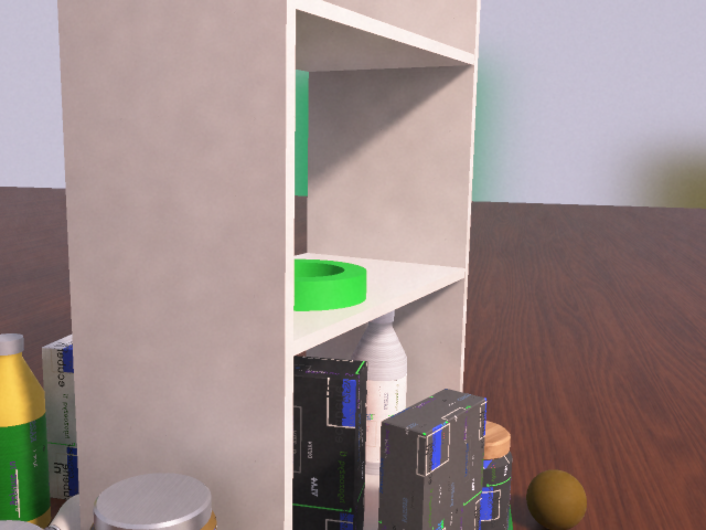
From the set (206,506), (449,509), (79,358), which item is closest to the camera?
(206,506)

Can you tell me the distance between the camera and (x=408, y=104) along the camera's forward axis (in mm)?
809

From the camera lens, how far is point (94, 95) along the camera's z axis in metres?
0.53

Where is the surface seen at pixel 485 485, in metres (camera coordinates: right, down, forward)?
(0.108, 0.178, 0.597)

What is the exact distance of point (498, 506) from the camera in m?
0.60

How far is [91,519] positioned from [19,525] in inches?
4.46

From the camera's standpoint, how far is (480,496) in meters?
0.58

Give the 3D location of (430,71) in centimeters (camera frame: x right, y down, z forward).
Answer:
(8.4, -20.9, 79.2)

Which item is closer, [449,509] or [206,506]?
[206,506]

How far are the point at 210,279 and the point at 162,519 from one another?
15.9cm

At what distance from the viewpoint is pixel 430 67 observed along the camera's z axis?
79.2 centimetres

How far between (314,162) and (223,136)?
0.39m

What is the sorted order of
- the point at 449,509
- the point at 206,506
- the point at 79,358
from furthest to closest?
the point at 79,358
the point at 449,509
the point at 206,506

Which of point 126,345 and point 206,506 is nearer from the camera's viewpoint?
point 206,506

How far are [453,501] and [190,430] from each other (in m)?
0.20

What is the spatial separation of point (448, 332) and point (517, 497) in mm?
189

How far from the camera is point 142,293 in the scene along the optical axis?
537mm

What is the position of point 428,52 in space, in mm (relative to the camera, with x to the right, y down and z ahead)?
(69, -194, 669)

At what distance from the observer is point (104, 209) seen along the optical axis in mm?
543

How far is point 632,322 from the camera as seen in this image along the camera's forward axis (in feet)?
5.21

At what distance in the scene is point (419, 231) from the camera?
0.82m

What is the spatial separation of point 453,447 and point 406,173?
37.2 centimetres
